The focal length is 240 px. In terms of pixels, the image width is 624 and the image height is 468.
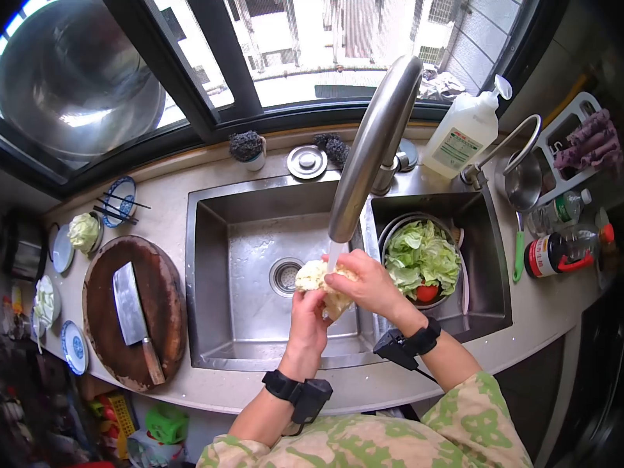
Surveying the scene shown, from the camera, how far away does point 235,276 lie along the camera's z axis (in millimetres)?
647

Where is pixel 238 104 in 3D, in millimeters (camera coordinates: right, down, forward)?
(-155, -280, 443)

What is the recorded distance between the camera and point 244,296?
0.634m

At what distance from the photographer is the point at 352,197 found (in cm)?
16.8

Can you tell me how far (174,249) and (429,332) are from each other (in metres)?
0.537

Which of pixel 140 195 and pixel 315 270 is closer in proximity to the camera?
pixel 315 270

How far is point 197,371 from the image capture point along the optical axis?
41.4 cm

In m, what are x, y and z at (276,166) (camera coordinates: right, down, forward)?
(-0.079, -0.152, 0.519)

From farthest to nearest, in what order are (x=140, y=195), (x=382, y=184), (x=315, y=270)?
(x=140, y=195) → (x=382, y=184) → (x=315, y=270)

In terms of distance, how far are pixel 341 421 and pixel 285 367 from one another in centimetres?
13.1

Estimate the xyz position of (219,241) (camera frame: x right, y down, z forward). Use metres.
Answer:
(-0.259, 0.020, 0.640)

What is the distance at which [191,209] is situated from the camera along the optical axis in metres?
0.516

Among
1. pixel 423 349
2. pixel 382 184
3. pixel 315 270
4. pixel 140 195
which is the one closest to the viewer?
pixel 423 349

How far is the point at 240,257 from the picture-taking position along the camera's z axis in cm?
66.3

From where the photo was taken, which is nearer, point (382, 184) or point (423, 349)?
point (423, 349)

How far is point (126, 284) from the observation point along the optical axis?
424 mm

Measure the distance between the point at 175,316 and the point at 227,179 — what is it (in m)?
0.328

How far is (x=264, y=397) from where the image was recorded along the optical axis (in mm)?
280

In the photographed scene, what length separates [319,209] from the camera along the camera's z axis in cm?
70.6

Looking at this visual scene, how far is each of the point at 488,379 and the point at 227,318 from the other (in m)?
0.622

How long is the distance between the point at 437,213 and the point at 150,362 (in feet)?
2.861

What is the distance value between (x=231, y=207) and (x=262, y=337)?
38.4 centimetres

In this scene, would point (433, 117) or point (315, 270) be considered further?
point (433, 117)
